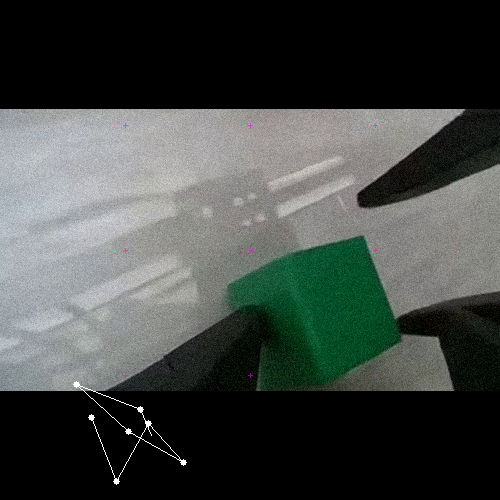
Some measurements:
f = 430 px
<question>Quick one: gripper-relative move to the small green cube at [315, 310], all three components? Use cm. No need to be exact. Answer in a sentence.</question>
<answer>Travel 1 cm left, 1 cm up and 1 cm back.</answer>
